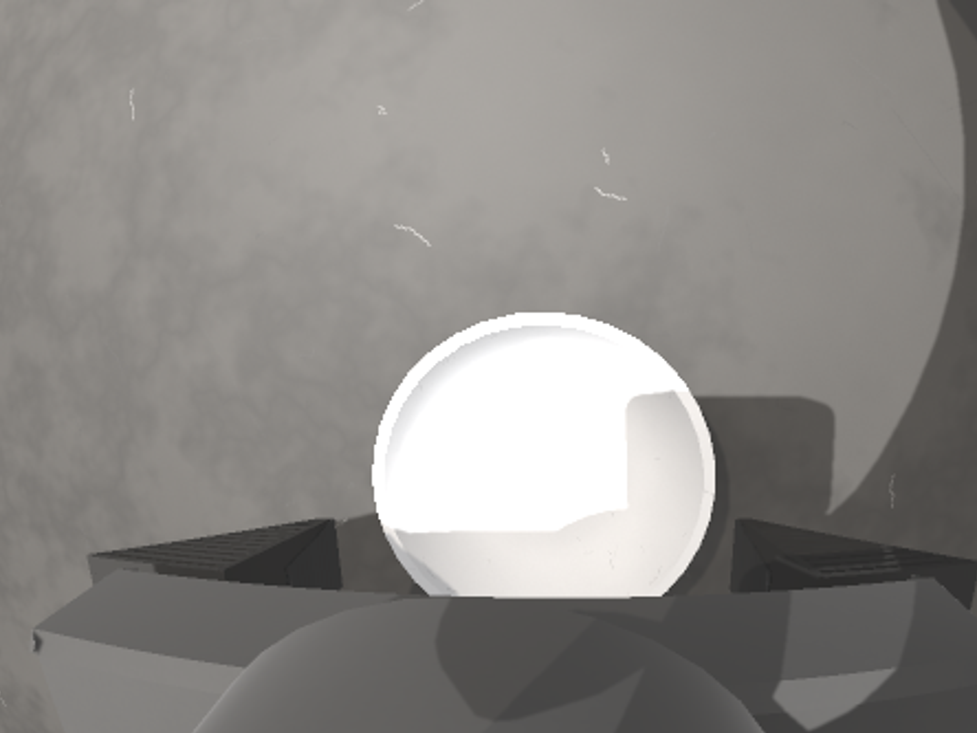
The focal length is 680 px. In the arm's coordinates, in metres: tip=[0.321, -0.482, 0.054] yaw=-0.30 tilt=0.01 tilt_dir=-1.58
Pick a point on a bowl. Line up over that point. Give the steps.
Bowl: at (544, 465)
Going straight down, the gripper lands at: (539, 503)
Offset right in the picture ≈ 0.002 m
Offset up in the picture ≈ 0.012 m
Picture right, in the arm's axes = (cos(yaw), sin(yaw)) = (cos(-0.30), sin(-0.30)) = (0.955, -0.296)
Picture up, in the arm's axes = (-sin(yaw), cos(yaw)) = (0.296, 0.955)
Move = offset right × picture right + offset up × picture up = 0.002 × (0.955, -0.296) + 0.012 × (0.296, 0.955) = (0.005, 0.011) m
New position = tip + move = (0.321, -0.482) + (0.005, 0.011) = (0.326, -0.471) m
Distance to move = √(0.005² + 0.011²) = 0.012 m
Lined up to begin with (within 0.02 m)? 0.012 < 0.02, so yes
